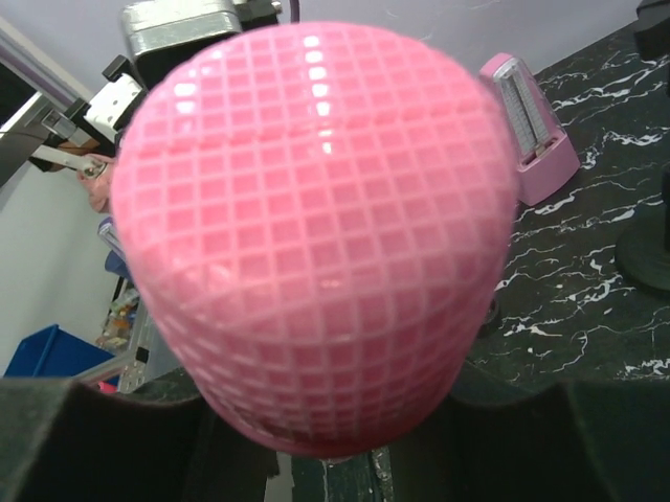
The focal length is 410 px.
### Work out which of point (103, 293) and point (16, 159) is closer to the camera.
point (16, 159)

### Could you estimate how far point (527, 200) is from the camera? (Unit: millimeters)
585 mm

### How much distance lies between point (492, 433) and point (16, 159), point to point? (Unit: millimeters)
1122 mm

### Let me know the depth of point (577, 60). (Unit: millimeters)
691 mm

### From the camera's point of view, which is nearer: point (492, 433) or point (34, 264)?
point (492, 433)

### the depth at point (526, 94)? (Unit: millimeters)
494 mm

